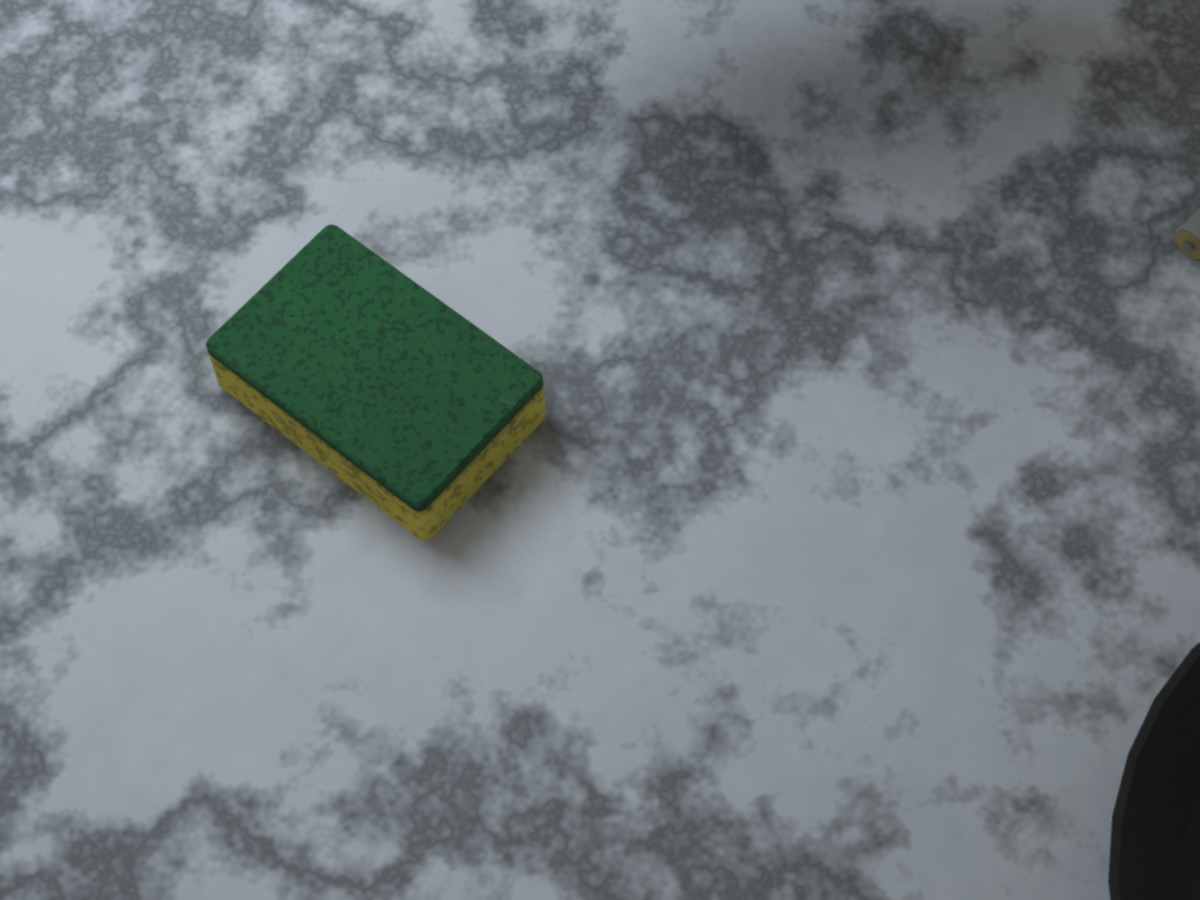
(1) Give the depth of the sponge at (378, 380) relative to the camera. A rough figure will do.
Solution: 83 cm from the camera.
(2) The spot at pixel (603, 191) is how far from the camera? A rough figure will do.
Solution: Roughly 90 cm.
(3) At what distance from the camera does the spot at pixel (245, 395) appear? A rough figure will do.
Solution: It's 85 cm away.
